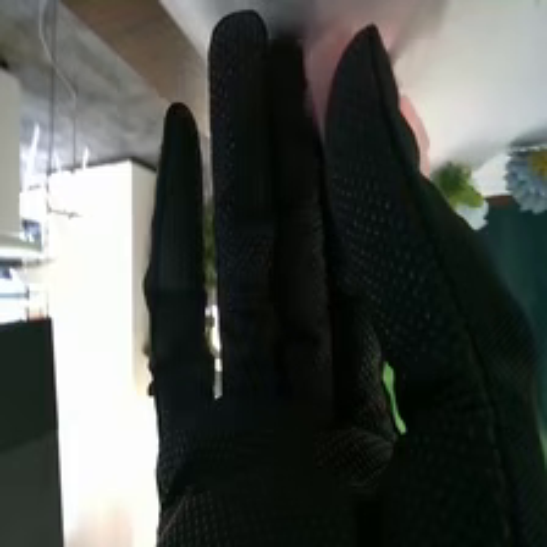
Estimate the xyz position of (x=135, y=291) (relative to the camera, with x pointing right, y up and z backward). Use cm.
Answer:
(-132.3, -10.6, -258.5)

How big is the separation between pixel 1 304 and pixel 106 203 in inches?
53.05

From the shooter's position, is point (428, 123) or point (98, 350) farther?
point (98, 350)

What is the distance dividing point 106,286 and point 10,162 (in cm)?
118.4

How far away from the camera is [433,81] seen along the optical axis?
12.1 cm

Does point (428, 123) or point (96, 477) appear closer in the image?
point (428, 123)

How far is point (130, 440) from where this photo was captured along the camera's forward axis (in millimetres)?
2525

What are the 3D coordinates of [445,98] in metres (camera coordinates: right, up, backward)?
(0.082, 0.047, -0.132)

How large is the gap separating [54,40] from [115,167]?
4.193 feet

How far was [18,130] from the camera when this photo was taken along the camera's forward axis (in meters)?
1.519

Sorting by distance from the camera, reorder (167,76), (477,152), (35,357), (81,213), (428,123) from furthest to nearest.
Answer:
(81,213), (35,357), (477,152), (428,123), (167,76)

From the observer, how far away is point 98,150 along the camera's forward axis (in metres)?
2.311

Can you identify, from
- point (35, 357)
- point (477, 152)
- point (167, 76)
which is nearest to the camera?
point (167, 76)

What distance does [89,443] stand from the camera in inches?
101.69

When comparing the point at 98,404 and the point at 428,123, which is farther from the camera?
the point at 98,404

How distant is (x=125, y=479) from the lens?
252.5 centimetres

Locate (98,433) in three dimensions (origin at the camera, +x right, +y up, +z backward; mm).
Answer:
(-1666, -855, -2571)

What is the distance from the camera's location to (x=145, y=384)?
2666 millimetres

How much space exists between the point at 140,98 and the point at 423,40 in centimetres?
205.3

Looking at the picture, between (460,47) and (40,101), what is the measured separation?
7.513 feet

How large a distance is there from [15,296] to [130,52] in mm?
3908

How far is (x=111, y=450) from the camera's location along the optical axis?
2552 millimetres

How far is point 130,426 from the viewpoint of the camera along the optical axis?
8.289 feet
